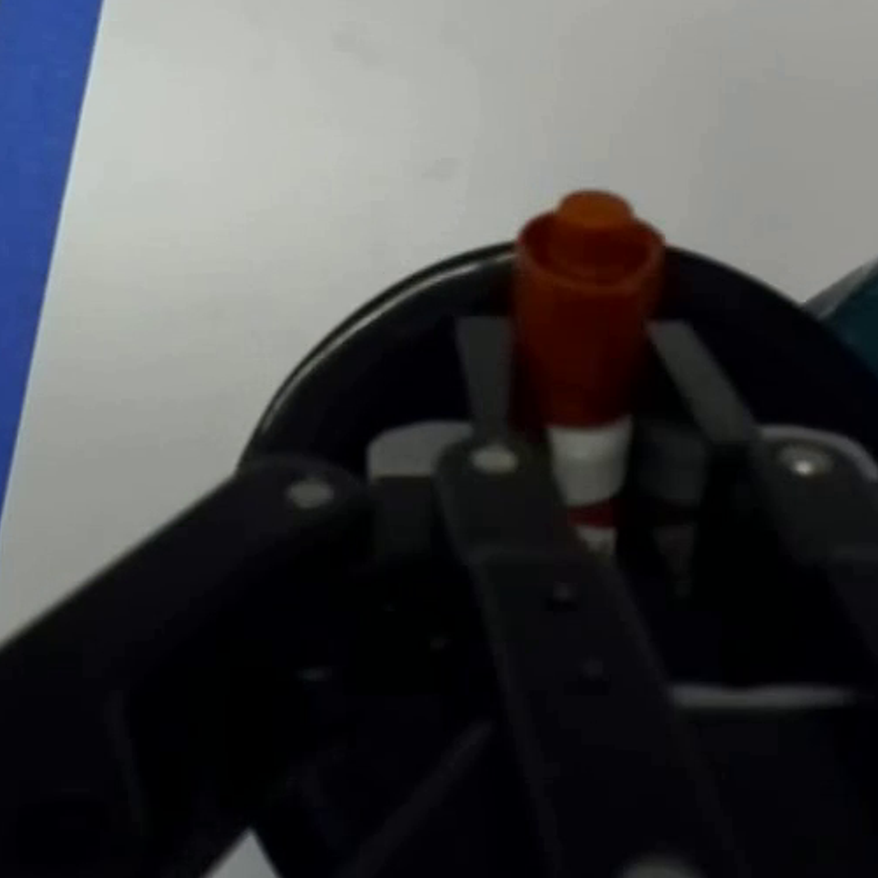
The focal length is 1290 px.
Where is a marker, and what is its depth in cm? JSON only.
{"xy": [587, 322], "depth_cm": 15.2}
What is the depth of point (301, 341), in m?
0.269
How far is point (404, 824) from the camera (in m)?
0.085
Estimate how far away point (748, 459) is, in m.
0.128
